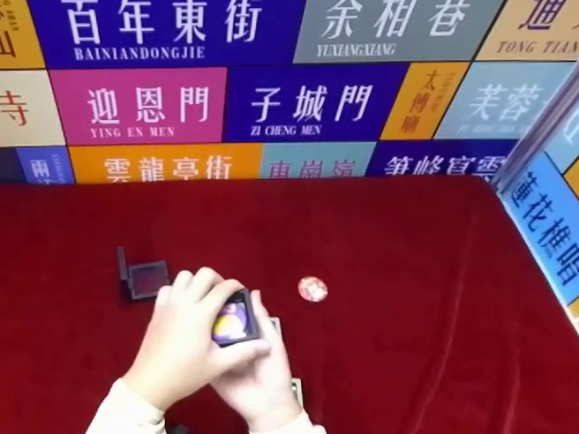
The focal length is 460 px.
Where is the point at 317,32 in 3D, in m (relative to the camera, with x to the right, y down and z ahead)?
(0.039, -0.292, 0.791)

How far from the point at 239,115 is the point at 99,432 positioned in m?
0.626

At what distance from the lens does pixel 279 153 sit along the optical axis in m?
0.976

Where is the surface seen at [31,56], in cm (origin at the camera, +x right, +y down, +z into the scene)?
(-42.0, -26.7, 71.0)

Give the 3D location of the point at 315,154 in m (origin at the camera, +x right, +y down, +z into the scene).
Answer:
(0.048, -0.128, 0.998)

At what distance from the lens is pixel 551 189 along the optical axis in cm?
103.5

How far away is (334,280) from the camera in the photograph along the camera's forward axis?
33.31 inches

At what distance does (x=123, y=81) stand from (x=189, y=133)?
0.163 meters

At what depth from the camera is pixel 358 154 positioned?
101.8cm

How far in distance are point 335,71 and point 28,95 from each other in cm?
54.1

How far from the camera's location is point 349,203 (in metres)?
0.984

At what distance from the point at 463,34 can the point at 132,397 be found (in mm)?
763

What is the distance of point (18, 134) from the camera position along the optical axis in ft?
2.667

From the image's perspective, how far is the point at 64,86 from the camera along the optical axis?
2.508 ft

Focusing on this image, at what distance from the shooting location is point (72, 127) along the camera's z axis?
831 mm

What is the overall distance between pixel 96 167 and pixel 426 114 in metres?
0.650

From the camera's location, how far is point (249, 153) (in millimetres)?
962

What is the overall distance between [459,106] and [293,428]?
0.712 meters
